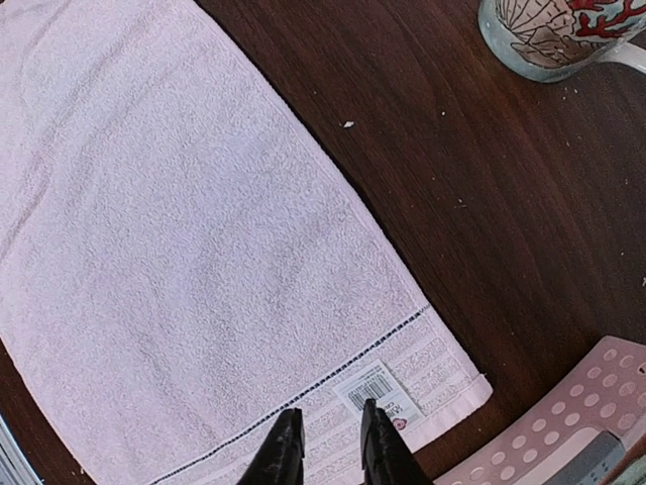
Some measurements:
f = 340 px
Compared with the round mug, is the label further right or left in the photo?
Left

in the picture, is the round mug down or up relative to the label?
Up

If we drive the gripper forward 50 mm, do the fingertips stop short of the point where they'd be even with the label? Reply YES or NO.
YES

